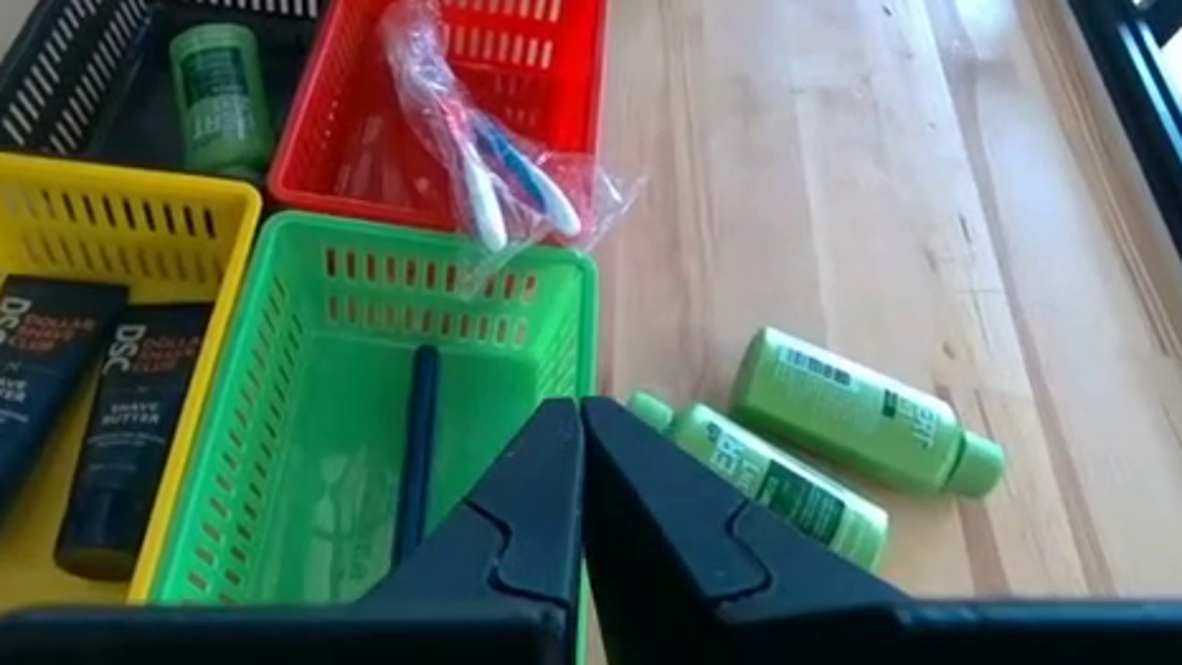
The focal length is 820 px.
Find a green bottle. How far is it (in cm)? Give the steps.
Position in the image: (812, 399)
Endpoints: (742, 370), (1000, 476)
Span in the image = √((1000 − 742)² + (476 − 370)²) = 279 px
Actual span ≈ 9.9 cm
Depth = focal length × actual span ÷ span in the image = 820 × 9.9 ÷ 279 = 29.1 cm
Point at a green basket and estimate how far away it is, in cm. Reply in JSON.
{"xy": [277, 536], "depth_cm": 27.6}
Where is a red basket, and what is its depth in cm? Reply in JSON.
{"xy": [526, 6], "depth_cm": 37.8}
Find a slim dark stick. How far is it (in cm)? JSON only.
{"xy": [424, 369], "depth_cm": 30.7}
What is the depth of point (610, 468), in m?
0.08
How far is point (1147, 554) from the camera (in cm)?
30.8
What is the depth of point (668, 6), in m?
0.45
